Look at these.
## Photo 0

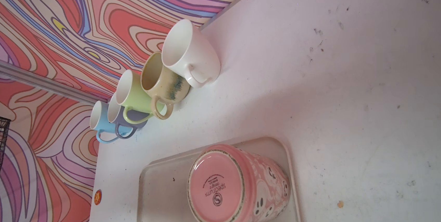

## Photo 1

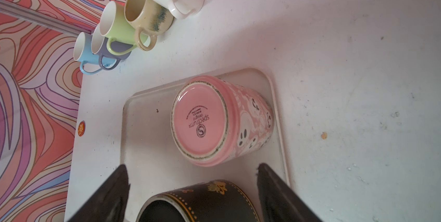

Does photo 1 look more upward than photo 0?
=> no
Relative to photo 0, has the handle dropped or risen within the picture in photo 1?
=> risen
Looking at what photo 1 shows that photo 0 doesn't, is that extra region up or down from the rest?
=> down
